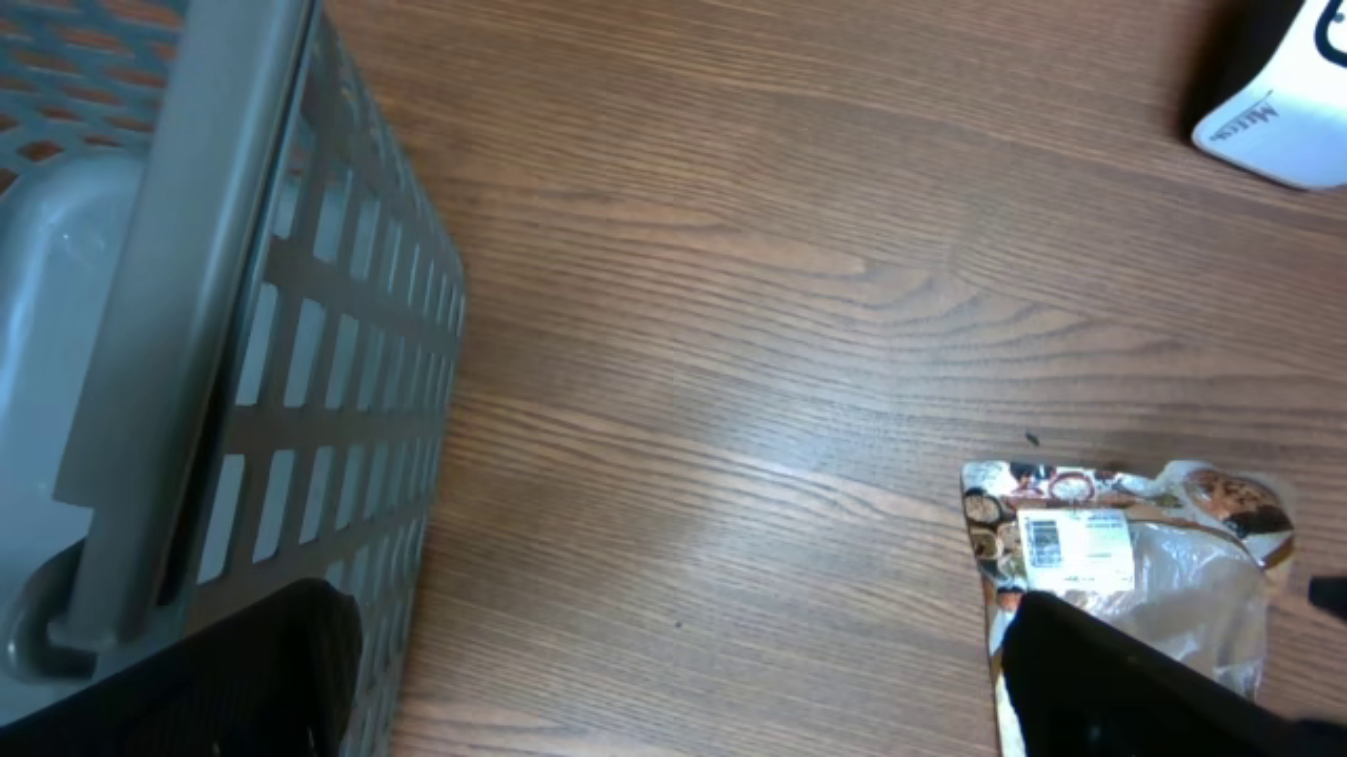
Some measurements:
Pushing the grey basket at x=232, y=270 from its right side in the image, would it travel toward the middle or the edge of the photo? the edge
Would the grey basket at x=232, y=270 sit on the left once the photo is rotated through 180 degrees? no
